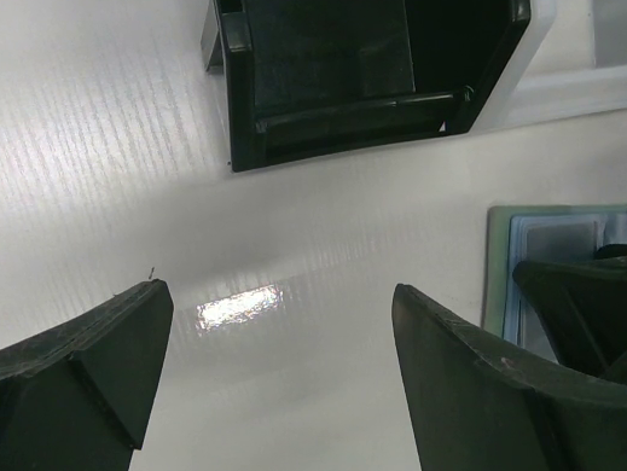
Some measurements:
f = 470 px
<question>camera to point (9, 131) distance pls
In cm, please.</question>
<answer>The depth is 20.6 cm.</answer>
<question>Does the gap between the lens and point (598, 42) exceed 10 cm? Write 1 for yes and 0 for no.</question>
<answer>1</answer>
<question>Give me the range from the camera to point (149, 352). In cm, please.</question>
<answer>Maybe 12.6 cm.</answer>
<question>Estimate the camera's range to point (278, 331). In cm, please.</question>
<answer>Its depth is about 25.3 cm.</answer>
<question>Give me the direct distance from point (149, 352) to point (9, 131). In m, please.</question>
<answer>0.146 m</answer>
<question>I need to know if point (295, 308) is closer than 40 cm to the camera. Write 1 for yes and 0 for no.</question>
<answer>1</answer>
